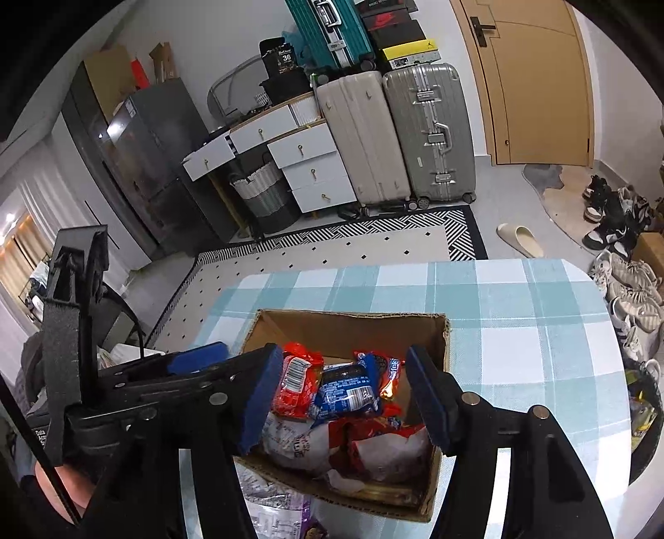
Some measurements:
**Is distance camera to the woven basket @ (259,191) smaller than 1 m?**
No

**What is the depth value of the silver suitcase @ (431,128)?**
1.00 m from the camera.

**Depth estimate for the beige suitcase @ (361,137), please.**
The beige suitcase @ (361,137) sits about 1.12 m away.

